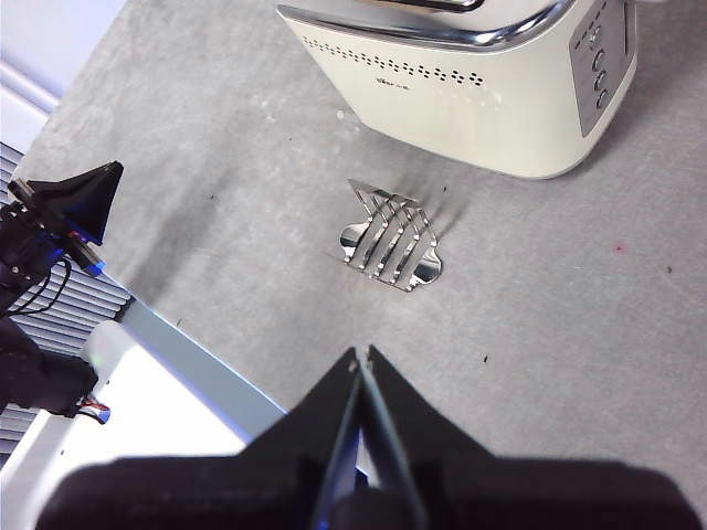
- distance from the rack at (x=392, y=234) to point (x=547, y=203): 14.0 cm
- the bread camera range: No bread in view
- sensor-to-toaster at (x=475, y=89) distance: 32.8 cm
